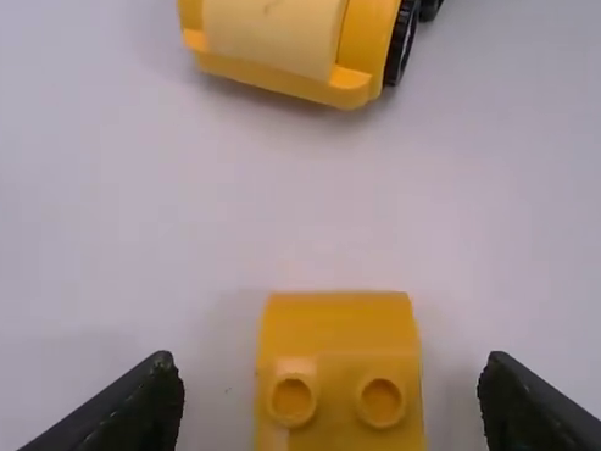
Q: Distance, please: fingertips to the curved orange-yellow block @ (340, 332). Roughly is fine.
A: 1 centimeter.
